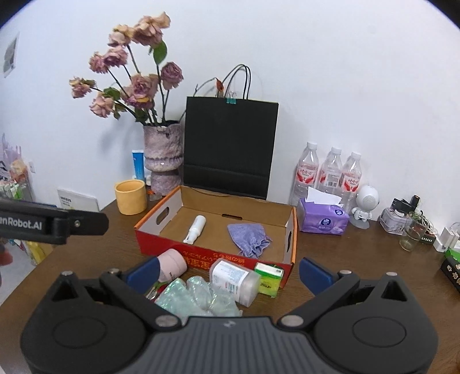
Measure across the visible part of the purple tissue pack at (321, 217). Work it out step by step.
True size ≈ 8.3 cm
Edges: (318, 233), (325, 204)
Size in the image = √((325 − 318)² + (233 − 204)²) = 30 px
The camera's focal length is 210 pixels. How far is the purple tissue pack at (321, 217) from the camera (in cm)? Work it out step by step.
Distance from the camera = focal length × true size ÷ size in the image = 210 × 8.3 ÷ 30 = 58.1 cm
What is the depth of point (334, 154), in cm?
58.1
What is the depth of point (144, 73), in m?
0.62
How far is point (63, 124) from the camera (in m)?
0.82
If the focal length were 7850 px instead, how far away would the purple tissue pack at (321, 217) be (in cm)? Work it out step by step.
Distance from the camera = focal length × true size ÷ size in the image = 7850 × 8.3 ÷ 30 = 2171.8 cm
